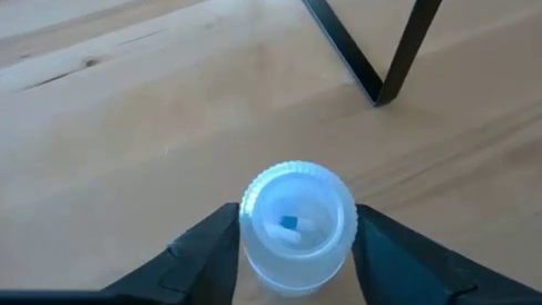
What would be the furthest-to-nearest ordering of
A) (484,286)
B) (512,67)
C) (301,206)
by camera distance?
(512,67), (301,206), (484,286)

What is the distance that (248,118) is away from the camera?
175mm

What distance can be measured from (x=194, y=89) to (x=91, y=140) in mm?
55

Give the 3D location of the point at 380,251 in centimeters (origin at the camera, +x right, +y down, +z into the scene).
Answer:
(2.5, 2.3, 8.4)

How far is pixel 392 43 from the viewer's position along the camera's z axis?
0.19m

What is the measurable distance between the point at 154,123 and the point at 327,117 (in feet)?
0.28

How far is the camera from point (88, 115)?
6.99 inches

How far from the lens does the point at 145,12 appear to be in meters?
0.21

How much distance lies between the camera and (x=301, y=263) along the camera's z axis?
93 mm

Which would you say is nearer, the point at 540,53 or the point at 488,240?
the point at 488,240

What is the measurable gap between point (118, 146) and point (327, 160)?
0.322 ft

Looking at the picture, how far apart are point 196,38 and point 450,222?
6.11 inches

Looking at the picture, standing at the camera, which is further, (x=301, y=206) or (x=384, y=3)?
(x=384, y=3)

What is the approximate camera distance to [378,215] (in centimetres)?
9.6

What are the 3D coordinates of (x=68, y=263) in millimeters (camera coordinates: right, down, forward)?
(-84, 46, 146)

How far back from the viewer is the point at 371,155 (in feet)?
0.54

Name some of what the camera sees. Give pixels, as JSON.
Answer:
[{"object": "pale-capped clear bottle", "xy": [296, 228]}]

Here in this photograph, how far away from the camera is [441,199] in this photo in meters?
0.15
